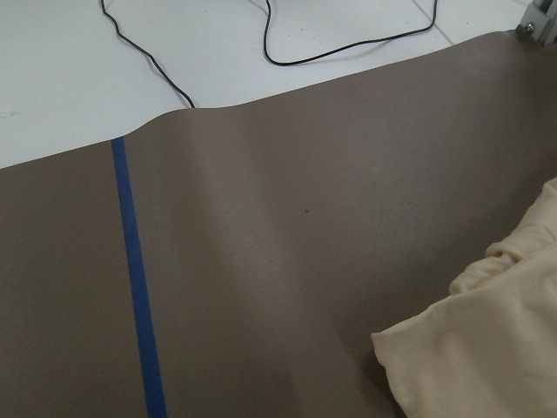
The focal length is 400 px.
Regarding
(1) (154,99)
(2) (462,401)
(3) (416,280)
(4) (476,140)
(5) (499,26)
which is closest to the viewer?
(2) (462,401)

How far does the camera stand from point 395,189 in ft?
0.940

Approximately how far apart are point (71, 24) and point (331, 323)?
590 millimetres

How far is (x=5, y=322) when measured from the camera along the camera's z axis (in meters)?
0.249

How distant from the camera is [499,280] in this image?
0.202 metres

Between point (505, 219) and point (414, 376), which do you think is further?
point (505, 219)

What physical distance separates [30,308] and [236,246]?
134 mm

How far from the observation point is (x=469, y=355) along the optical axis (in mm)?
210

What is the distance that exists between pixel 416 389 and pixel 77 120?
46.3 cm

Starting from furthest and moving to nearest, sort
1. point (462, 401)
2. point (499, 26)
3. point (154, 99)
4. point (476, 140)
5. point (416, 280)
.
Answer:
point (499, 26), point (154, 99), point (476, 140), point (416, 280), point (462, 401)

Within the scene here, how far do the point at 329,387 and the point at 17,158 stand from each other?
16.95 inches

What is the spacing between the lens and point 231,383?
22.4 centimetres

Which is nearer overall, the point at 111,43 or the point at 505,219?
the point at 505,219

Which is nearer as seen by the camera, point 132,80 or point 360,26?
point 132,80

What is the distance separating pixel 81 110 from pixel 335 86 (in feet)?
1.072

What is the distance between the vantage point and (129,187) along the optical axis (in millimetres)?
298

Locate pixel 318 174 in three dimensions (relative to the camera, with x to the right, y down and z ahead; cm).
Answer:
(2.9, -2.7, 29.6)

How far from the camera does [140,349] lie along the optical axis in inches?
9.31

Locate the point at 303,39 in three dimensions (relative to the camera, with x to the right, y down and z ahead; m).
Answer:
(0.033, -0.231, 0.546)

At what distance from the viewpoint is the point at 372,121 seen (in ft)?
1.053

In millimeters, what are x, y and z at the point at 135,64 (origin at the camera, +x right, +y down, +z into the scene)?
(-190, -195, 535)

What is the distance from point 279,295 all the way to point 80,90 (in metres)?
0.419

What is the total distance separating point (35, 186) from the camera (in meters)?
0.304
